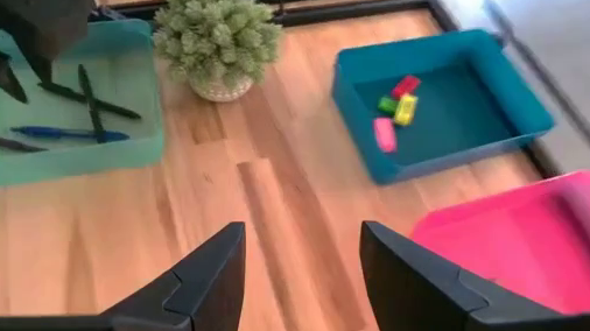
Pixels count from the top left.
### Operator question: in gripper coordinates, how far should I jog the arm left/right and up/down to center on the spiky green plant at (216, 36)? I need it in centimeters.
left by 7, up by 5

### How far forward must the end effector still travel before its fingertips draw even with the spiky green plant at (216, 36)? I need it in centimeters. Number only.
34

